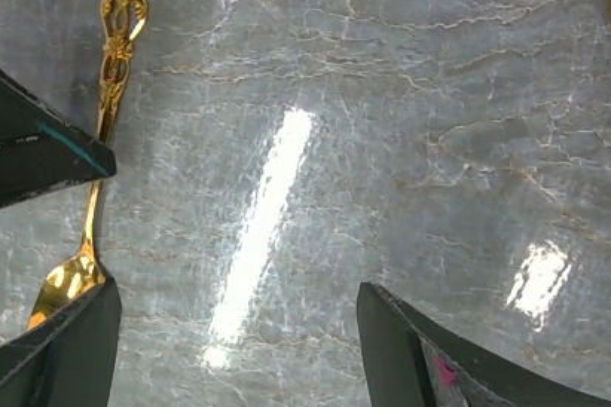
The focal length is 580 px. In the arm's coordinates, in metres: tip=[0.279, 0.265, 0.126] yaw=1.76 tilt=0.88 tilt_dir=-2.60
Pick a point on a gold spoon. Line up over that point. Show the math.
Gold spoon: at (124, 8)
Where the gripper would land: (338, 251)
Offset right in the picture ≈ -0.104 m
Offset up in the picture ≈ 0.115 m
Picture right, in the arm's axes = (cos(yaw), sin(yaw)) = (cos(1.76), sin(1.76)) = (-0.188, 0.982)
Picture up, in the arm's axes = (-sin(yaw), cos(yaw)) = (-0.982, -0.188)
Move = offset right · picture right + offset up · picture up = -0.104 · (-0.188, 0.982) + 0.115 · (-0.982, -0.188) = (-0.093, -0.124) m
Goal = tip + move = (0.279, 0.265) + (-0.093, -0.124) = (0.186, 0.141) m
Distance to move = √((-0.093)² + (-0.124)²) = 0.155 m
Lined up already (within 0.02 m)? 0.155 ≥ 0.02, so no
